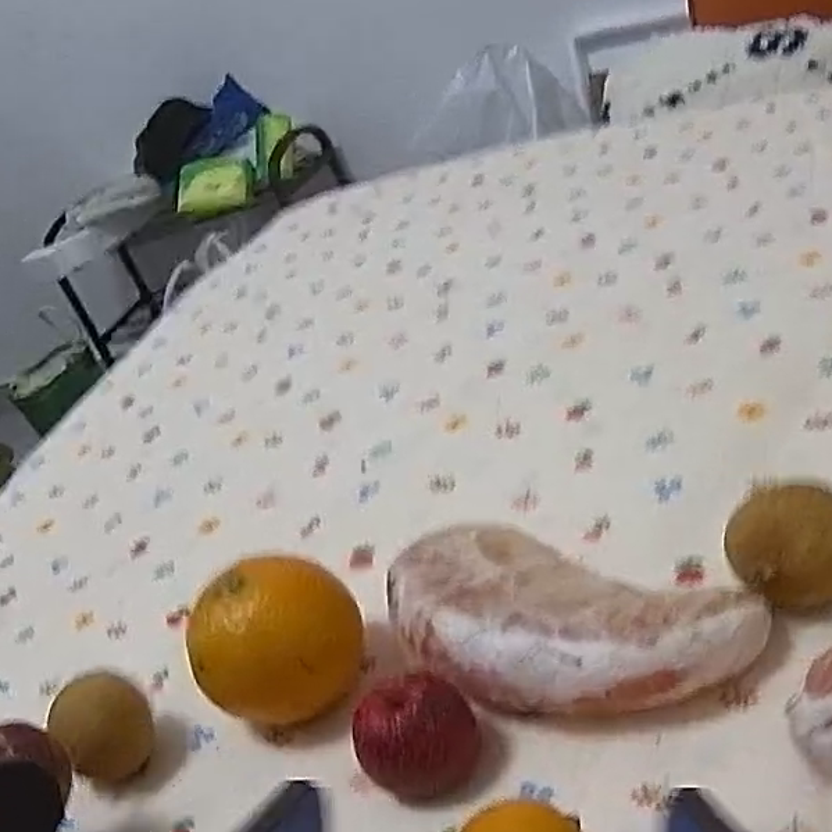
In image pixels, stepping by dx = x of the small red fruit @ (418,741) minus x of the large round orange @ (271,639) moves you which way, right or left?
a) right b) left
Answer: a)
Looking through the camera, which side of the large round orange @ (271,639) does the small red fruit @ (418,741) not sit on, left or right?
a) left b) right
Answer: a)
